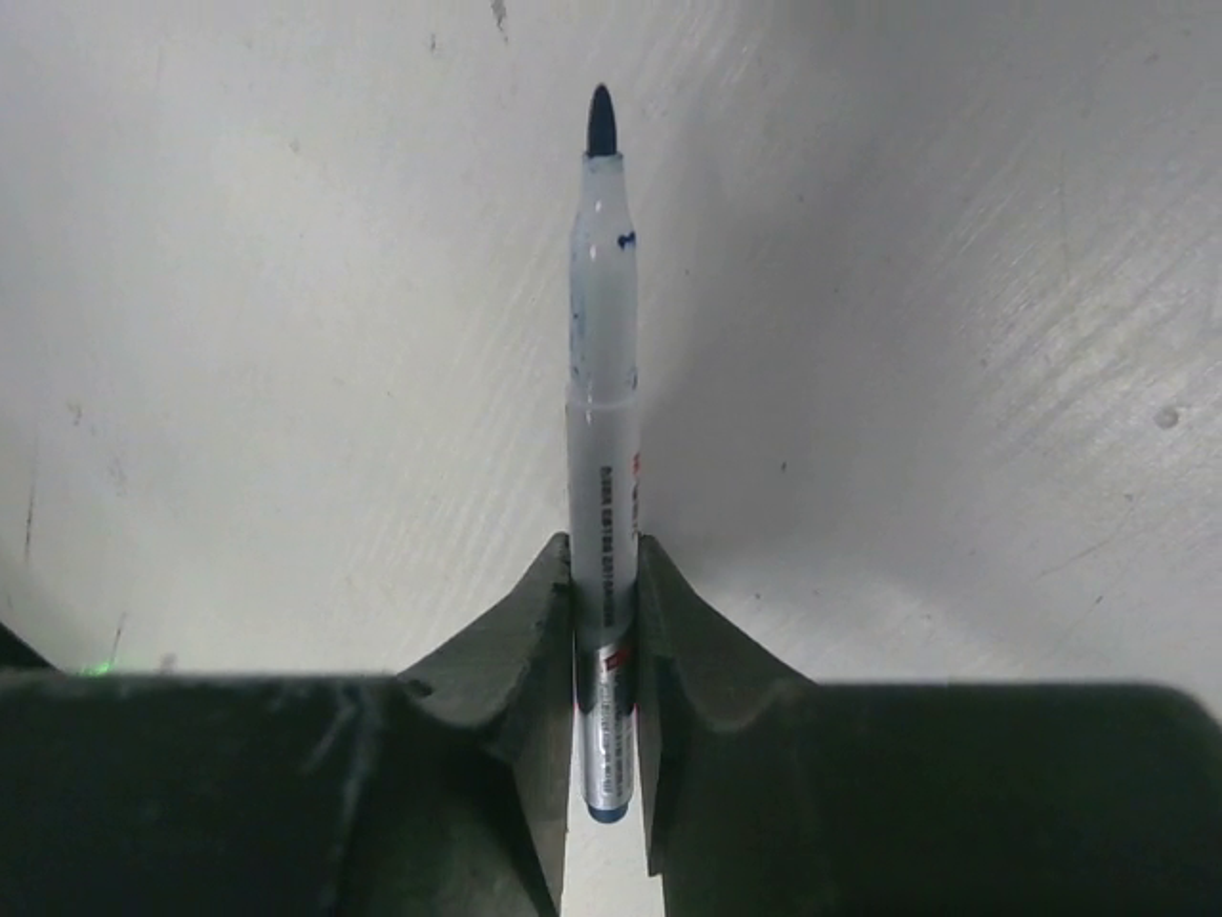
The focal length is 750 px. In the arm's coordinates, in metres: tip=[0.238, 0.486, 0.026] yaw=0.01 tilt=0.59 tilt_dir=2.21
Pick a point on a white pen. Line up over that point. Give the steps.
White pen: at (600, 409)
Spot straight below the gripper: (612, 543)
Error right in the image ≈ 0.010 m
Error up in the image ≈ 0.041 m
Image right, in the arm's axes = (cos(yaw), sin(yaw)) = (cos(0.01), sin(0.01)) = (1.000, 0.010)
Image up, in the arm's axes = (-sin(yaw), cos(yaw)) = (-0.010, 1.000)
Move = error right × image right + error up × image up = 0.010 × (1.000, 0.010) + 0.041 × (-0.010, 1.000) = (0.010, 0.041) m
New position = tip + move = (0.238, 0.486) + (0.010, 0.041) = (0.248, 0.527) m
Length of the move = √(0.010² + 0.041²) = 0.042 m
Lined up to begin with (within 0.02 m)? 0.042 ≥ 0.02, so no
